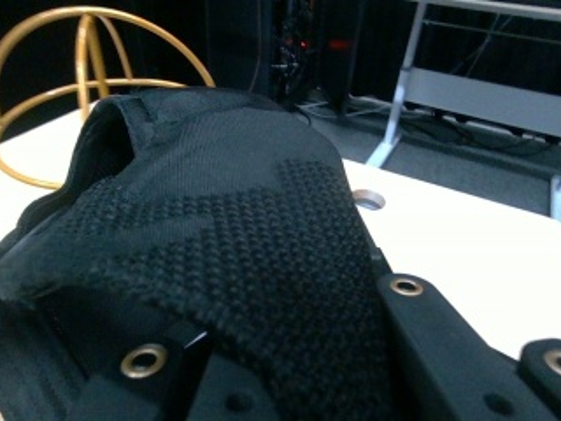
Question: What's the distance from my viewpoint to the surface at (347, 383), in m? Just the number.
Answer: 0.062

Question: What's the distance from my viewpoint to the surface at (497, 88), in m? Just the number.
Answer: 1.540

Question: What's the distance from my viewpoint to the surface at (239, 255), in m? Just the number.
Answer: 0.068

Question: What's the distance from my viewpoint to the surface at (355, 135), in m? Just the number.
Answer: 1.946

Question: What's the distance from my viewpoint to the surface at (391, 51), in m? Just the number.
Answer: 1.956

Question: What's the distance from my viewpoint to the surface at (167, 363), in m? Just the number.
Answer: 0.061

